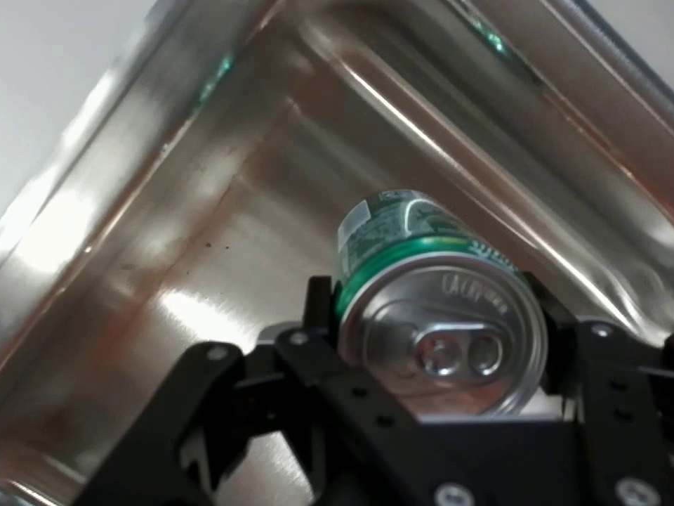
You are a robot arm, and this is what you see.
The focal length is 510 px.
> Can you tell how far the spot at (453, 308) is from the camera?
Roughly 0.133 meters from the viewpoint.
> Say which is more distant from the camera: the spot at (60, 293) or the spot at (491, 485).
It's the spot at (60, 293).
> what depth is the spot at (204, 437) at
Roughly 0.097 meters from the viewpoint.
> In this picture, how far from the camera is the spot at (297, 364)?
I'd say 0.112 meters.
